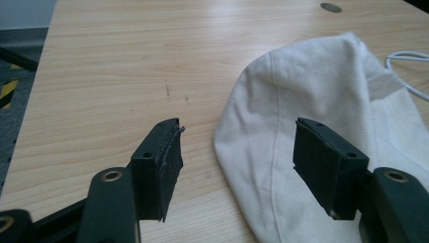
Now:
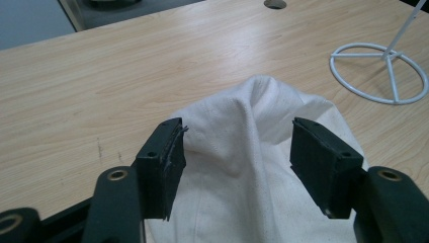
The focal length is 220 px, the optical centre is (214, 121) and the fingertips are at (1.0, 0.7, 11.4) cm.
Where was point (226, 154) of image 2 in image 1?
[319, 93]
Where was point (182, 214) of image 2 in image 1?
[256, 150]
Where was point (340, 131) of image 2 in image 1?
[408, 111]
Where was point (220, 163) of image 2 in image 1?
[307, 103]
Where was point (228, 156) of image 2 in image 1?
[320, 95]
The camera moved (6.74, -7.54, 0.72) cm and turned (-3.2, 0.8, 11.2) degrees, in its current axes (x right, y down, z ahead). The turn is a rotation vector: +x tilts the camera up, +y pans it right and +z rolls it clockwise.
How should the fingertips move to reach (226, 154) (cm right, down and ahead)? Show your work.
Same point in image 1: (319, 93)
Lens distortion: small
Corrected for the turn = (319, 93) rotated by (3.2, -0.8, -11.2) degrees = (308, 61)
Disparity in y = 61 - 154 = -93 px
Pixels from centre = 61 - 121 = -60 px
Depth = (focal length × move down - pixels from centre × move ahead) / disparity = (220 × (-7.54) - (-60) × 0.72) / (-93) = (-1658.8 - (-43.2)) / (-93) = -1615.6 / (-93) = 17.4 cm
Right of the camera = (x - centre x) × depth / focal length = (226 - 214) × 17.4 / 220 = 0.9 cm
Down from the camera = (y - centre y) × depth / focal length = (154 - 121) × 17.4 / 220 = 2.6 cm
From the fingertips = (right, down, depth) - fingertips = (0.9, 2.6, 17.4) - (1.0, 0.7, 11.4) = (-0.1, 1.9, 6.0) cm
Between the fingers? no
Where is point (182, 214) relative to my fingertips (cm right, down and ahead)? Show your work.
Same point in image 1: (256, 150)
Lens distortion: small
Corrected for the turn = (256, 150) rotated by (3.2, -0.8, -11.2) degrees = (256, 129)
Disparity in y = 129 - 214 = -85 px
Pixels from centre = 129 - 121 = 8 px
Depth = (focal length × move down - pixels from centre × move ahead) / disparity = (220 × (-7.54) - 8 × 0.72) / (-85) = (-1658.8 - 5.76) / (-85) = -1664.56 / (-85) = 19.6 cm
Right of the camera = (x - centre x) × depth / focal length = (182 - 214) × 19.6 / 220 = -2.9 cm
Down from the camera = (y - centre y) × depth / focal length = (214 - 121) × 19.6 / 220 = 8.3 cm
From the fingertips = (right, down, depth) - fingertips = (-2.9, 8.3, 19.6) - (1.0, 0.7, 11.4) = (-3.9, 7.6, 8.2) cm
Between the fingers? no
